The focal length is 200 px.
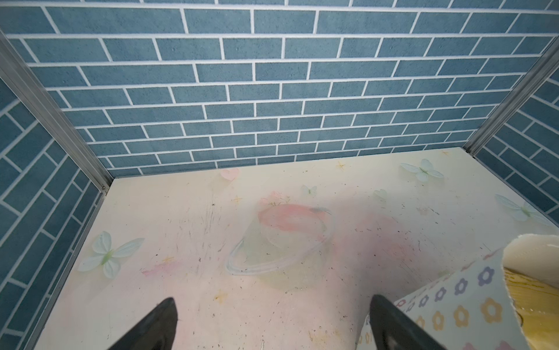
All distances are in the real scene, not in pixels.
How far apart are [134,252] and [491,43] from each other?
933 millimetres

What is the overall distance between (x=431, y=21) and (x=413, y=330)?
59.6 cm

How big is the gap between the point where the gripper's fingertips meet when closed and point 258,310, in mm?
300

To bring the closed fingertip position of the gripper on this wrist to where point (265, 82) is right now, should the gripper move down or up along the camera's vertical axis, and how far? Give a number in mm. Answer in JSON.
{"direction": "up", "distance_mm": 286}

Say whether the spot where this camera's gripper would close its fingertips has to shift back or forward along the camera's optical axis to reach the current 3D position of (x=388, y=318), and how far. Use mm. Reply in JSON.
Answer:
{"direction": "back", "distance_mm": 17}

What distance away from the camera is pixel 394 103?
1.788 ft

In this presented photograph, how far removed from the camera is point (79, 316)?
1.114ft

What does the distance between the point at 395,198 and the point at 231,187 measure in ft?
1.464

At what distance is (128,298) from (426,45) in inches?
31.44

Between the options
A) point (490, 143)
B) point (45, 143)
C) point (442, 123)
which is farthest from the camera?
point (490, 143)

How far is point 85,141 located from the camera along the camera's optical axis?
48.9 cm

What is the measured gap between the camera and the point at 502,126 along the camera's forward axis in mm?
630

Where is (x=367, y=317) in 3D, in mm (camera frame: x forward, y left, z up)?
(340, -167, -204)

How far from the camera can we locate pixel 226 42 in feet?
1.283

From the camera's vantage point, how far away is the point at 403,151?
691 mm

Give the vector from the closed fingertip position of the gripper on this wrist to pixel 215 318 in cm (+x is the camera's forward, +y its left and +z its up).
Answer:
(24.9, 9.9, -15.6)

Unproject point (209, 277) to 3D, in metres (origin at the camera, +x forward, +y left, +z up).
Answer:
(0.387, 0.124, -0.158)

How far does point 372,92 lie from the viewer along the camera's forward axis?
1.681 feet

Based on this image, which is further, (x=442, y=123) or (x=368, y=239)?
(x=442, y=123)

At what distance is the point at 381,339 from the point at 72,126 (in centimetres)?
66.6

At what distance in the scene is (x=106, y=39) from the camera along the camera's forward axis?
1.184ft

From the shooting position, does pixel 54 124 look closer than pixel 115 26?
No

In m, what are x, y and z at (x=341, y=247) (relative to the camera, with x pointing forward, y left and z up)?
(0.435, -0.154, -0.117)

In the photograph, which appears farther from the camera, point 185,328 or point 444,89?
point 444,89

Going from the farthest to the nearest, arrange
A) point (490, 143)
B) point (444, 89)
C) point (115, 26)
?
point (490, 143) → point (444, 89) → point (115, 26)

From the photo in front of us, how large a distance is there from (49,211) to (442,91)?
0.996 m

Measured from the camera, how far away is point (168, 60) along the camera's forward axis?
0.398 meters
